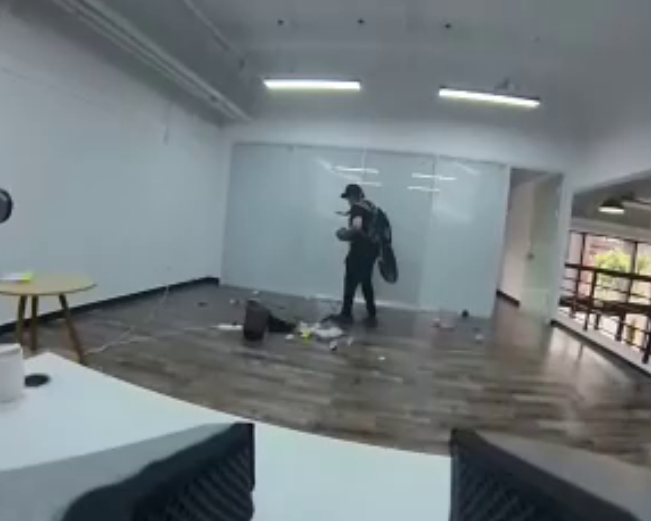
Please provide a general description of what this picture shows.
The picture shows a largely empty room in which a person in dark clothing and a cap stands near a glossy wall panel, with scattered litter and a dark bin on the floor and a white table in the foreground.
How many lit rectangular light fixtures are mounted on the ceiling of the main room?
There are two lit rectangular light fixtures on the ceiling.
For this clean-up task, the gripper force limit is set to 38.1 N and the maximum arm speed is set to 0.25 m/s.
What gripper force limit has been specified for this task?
The specified gripper force limit is 38.1 N.
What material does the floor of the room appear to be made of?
The floor appears to be made of wood or wood-effect planks.
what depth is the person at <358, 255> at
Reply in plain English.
Relative to the camera, the person at <358, 255> sits at a depth of 3.9 m.
